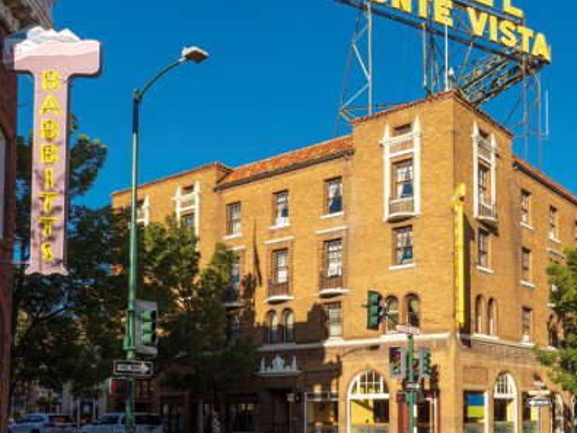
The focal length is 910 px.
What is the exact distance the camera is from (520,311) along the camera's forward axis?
4561cm

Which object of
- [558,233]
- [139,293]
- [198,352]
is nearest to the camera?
[139,293]

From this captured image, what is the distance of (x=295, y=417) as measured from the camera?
4489cm

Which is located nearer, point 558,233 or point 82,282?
point 82,282

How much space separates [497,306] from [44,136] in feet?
97.3

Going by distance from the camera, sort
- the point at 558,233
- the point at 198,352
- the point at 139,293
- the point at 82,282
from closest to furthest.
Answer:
the point at 82,282 → the point at 139,293 → the point at 198,352 → the point at 558,233

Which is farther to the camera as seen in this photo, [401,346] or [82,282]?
[401,346]

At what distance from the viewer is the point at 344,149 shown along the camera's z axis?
146 feet

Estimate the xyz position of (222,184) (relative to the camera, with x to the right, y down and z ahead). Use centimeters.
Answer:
(-373, -180, 5088)

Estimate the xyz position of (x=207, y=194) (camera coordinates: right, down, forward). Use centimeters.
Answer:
(-461, -125, 5164)

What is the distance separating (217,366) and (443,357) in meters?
10.6

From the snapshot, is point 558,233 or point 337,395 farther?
point 558,233

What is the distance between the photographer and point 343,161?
44.5 m

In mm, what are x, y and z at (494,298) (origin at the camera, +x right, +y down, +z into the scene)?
(9648, 3810, 42821)

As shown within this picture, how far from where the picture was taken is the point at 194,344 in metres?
42.3

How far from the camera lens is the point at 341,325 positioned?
1711 inches

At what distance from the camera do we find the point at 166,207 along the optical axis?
53899 millimetres

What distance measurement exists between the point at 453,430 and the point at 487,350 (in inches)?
195

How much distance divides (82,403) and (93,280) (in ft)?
145

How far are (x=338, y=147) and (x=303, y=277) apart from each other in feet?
22.4

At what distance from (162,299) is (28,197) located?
892 centimetres

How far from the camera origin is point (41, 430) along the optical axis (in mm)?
50061

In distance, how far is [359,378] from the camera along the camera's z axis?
41.9 m
